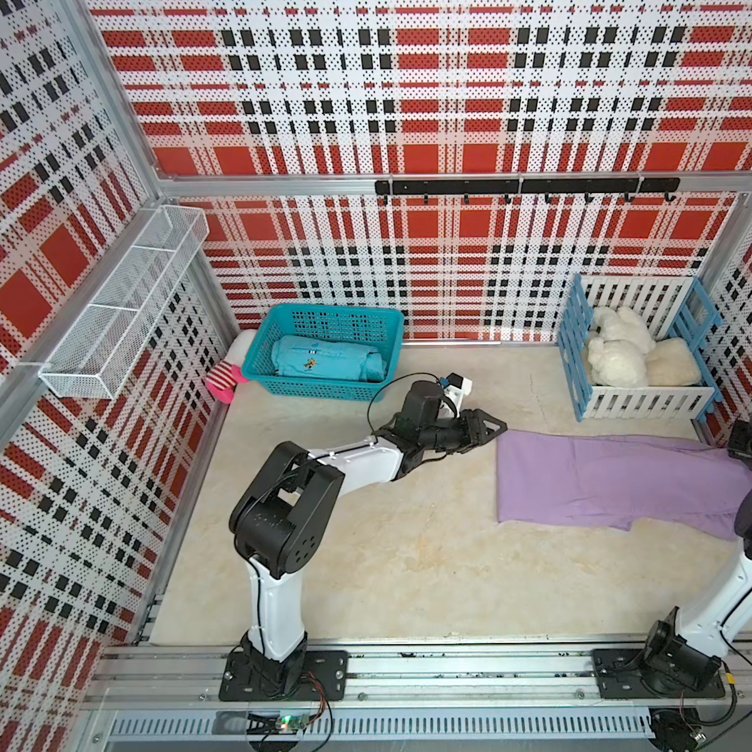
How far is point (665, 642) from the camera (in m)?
0.666
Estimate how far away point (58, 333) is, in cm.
66.3
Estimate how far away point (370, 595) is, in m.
0.842
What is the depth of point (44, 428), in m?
0.666
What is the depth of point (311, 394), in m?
1.103
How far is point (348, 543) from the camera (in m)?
0.902
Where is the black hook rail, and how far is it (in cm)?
(630, 186), 90.4 cm
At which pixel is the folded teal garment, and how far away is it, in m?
(336, 358), 1.094 m
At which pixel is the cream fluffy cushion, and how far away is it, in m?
(671, 363), 1.076 m
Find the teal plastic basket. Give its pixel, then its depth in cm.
(335, 353), 109.7 cm
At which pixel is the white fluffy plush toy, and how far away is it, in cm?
(621, 342), 101.8 cm
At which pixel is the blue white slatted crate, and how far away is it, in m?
(681, 308), 1.152 m
